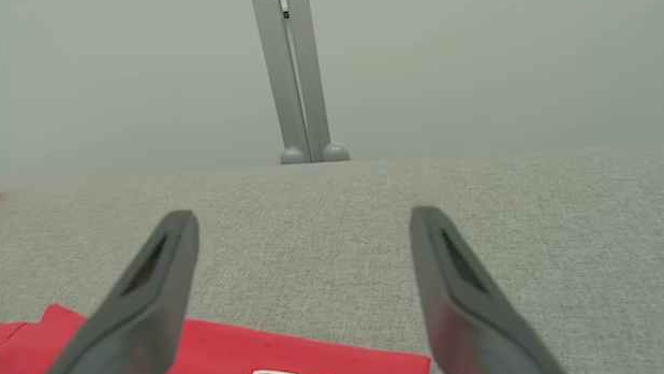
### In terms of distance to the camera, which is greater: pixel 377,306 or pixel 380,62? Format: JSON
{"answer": "pixel 380,62"}

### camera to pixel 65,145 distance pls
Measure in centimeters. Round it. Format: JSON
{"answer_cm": 87}

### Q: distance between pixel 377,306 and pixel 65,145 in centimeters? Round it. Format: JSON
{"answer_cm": 77}

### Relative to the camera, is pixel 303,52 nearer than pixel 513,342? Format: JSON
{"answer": false}

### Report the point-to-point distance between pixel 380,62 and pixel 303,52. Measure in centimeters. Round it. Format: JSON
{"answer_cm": 11}

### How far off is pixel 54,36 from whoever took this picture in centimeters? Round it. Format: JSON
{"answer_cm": 77}

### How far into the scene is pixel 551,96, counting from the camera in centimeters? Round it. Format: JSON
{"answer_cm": 72}

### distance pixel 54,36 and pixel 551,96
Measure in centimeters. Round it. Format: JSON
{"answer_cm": 73}

